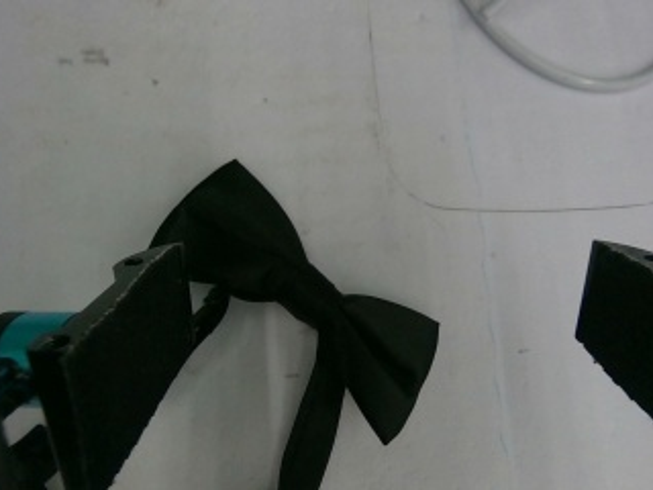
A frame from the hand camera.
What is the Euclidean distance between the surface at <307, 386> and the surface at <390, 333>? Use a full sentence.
The surface at <307, 386> and the surface at <390, 333> are 3.4 cm apart.
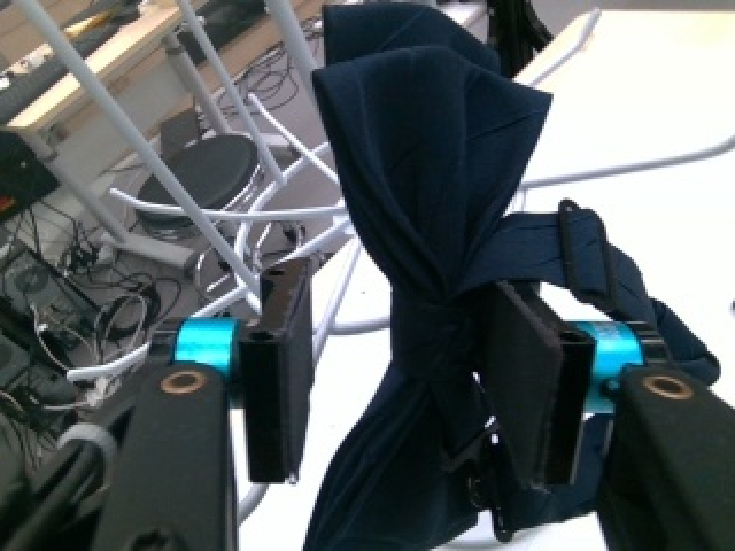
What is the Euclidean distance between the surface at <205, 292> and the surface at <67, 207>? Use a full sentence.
The surface at <205, 292> and the surface at <67, 207> are 120.7 cm apart.
